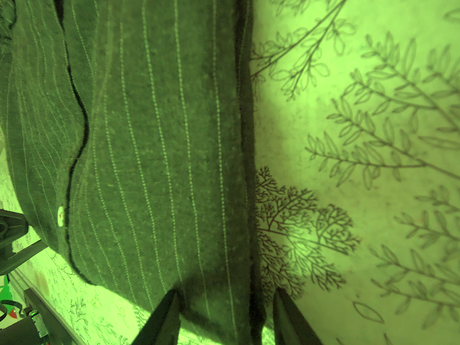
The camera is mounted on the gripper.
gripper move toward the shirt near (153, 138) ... 2.5 cm left, 6.3 cm up, 1.7 cm forward.
